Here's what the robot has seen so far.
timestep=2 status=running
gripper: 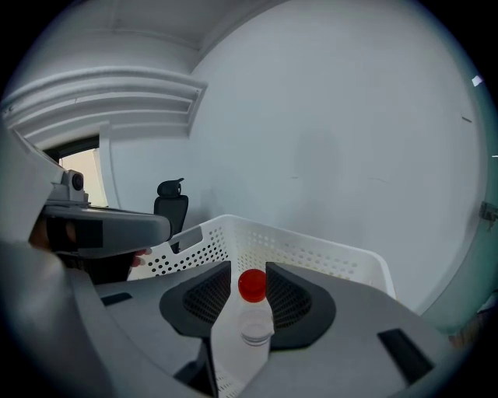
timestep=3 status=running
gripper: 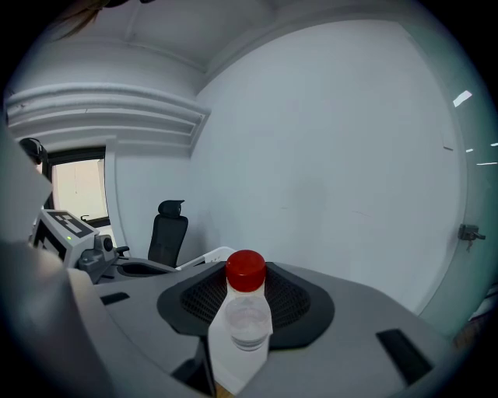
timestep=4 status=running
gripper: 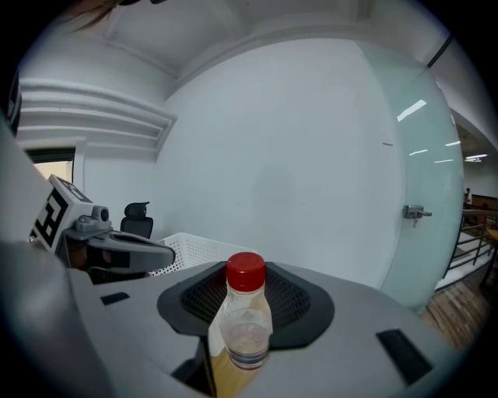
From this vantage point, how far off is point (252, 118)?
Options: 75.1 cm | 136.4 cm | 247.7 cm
75.1 cm
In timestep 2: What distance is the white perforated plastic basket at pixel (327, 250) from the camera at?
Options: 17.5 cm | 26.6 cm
17.5 cm
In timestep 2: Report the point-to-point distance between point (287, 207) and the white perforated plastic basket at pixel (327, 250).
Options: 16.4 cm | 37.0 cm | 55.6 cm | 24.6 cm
55.6 cm
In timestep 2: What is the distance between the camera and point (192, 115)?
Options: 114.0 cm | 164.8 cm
114.0 cm
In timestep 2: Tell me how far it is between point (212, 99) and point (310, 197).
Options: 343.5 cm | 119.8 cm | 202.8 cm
119.8 cm
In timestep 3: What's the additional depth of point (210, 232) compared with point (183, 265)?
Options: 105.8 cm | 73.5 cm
105.8 cm
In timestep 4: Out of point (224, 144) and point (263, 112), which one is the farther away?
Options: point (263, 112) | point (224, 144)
point (224, 144)
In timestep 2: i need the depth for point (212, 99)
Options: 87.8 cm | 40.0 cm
87.8 cm
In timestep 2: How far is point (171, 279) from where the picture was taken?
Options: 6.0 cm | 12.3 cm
6.0 cm
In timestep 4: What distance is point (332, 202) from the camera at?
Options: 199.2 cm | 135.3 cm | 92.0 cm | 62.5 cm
62.5 cm
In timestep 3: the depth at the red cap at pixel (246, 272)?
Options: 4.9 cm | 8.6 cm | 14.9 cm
8.6 cm
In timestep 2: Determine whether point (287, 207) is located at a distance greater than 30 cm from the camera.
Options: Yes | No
Yes
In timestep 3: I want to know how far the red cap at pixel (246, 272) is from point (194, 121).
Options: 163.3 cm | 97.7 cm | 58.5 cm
163.3 cm
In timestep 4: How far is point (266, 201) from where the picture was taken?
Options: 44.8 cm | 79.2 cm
79.2 cm
